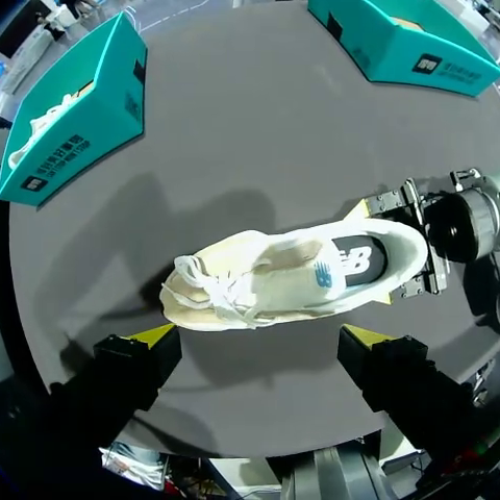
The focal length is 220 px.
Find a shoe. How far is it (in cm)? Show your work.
Position in the image: (288, 275)
Edges: (285, 233), (303, 320)
Size in pixels = √((303 - 285)² + (320 - 233)²) = 89 px
True size ≈ 7.7 cm
Depth = focal length · true size / size in pixels = 220 · 7.7 / 89 = 19.0 cm
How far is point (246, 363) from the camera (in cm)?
27.5
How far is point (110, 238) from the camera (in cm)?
28.6
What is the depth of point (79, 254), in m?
0.289
